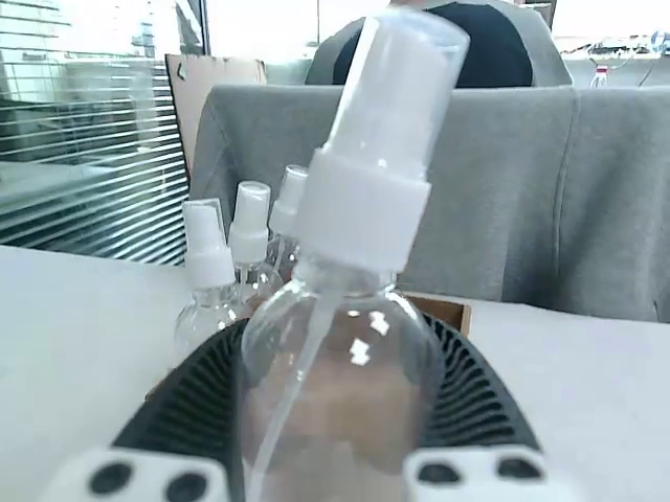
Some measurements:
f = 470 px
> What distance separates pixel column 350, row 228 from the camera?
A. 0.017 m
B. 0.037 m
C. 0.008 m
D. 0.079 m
D
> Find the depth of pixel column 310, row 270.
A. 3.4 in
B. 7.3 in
A
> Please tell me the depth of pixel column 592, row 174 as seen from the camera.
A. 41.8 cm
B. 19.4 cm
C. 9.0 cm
A
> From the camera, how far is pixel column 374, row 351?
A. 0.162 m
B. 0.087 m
B
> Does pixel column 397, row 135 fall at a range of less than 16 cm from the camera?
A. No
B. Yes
B
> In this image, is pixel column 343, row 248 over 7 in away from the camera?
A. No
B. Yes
A
